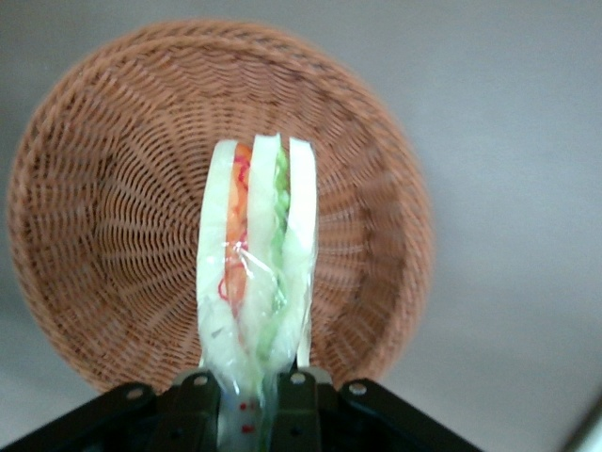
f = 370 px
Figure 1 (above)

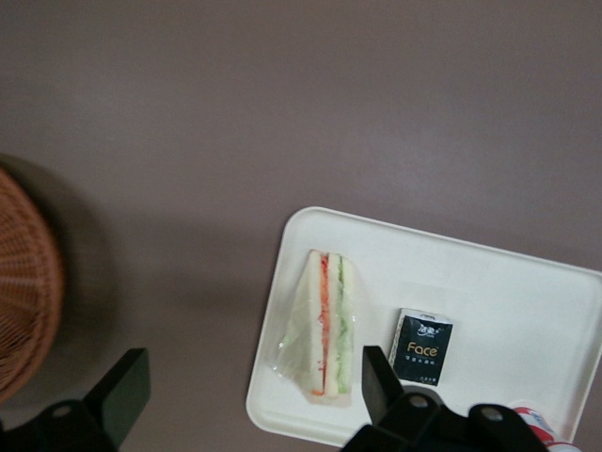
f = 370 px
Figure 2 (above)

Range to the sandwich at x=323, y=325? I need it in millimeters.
389
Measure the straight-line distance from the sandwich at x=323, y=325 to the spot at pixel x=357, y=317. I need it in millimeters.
46
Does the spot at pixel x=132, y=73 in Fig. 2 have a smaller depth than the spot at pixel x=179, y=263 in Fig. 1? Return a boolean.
false
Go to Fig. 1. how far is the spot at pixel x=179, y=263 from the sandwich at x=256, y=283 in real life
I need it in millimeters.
186
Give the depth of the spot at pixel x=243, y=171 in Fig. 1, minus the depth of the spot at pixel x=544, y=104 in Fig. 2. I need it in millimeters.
-236
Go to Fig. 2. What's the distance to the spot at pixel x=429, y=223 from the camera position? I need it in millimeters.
400
